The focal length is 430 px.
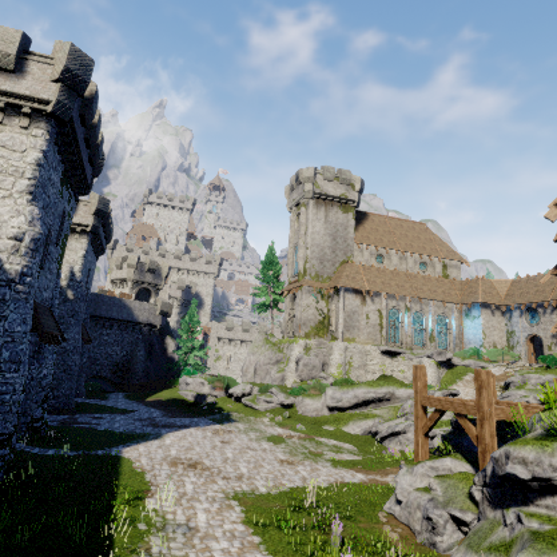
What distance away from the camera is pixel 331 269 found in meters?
50.5

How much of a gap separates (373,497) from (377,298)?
31812 millimetres

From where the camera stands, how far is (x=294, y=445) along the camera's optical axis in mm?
27065

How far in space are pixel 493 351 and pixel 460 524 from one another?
38.4 metres

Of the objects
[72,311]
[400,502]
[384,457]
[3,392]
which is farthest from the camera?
[72,311]

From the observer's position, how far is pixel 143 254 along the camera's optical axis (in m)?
77.9

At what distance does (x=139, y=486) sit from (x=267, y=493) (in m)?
4.62

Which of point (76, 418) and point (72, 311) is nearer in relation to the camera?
point (76, 418)

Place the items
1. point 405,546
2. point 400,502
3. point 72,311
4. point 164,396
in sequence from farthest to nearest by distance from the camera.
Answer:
point 164,396, point 72,311, point 400,502, point 405,546

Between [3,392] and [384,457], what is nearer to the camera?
[3,392]

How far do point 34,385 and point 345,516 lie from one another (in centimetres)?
1633

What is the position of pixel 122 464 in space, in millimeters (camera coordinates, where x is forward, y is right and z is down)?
(18555, -6599, 7610)

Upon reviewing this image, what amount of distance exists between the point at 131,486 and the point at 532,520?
11.9 meters

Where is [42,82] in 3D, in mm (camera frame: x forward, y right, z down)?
(16146, -9878, -8202)

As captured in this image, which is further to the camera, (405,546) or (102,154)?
(102,154)

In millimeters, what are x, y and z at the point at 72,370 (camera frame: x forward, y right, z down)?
(33459, -16188, 7046)

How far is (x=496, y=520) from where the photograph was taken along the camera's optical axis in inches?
468

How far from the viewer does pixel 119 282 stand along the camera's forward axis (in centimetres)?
5935

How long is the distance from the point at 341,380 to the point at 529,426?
103 feet

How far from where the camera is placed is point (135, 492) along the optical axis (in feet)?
49.2

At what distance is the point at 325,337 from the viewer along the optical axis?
49.1 meters

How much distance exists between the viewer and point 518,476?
10.5 meters

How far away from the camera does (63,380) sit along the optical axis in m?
32.7
